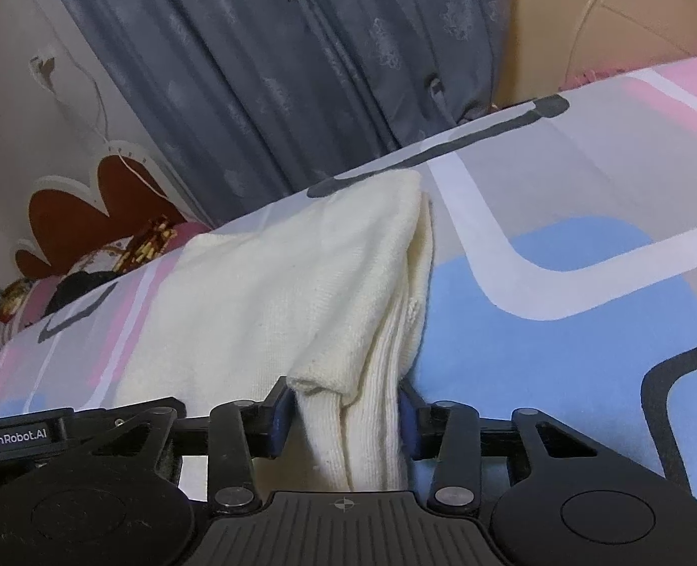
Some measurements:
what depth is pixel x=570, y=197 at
18.5 centimetres
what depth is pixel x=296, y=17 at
89.6 centimetres
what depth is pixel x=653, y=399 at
9.7 centimetres
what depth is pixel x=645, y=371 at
10.6 centimetres
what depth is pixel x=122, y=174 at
121.5 centimetres
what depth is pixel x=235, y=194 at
122.3 centimetres
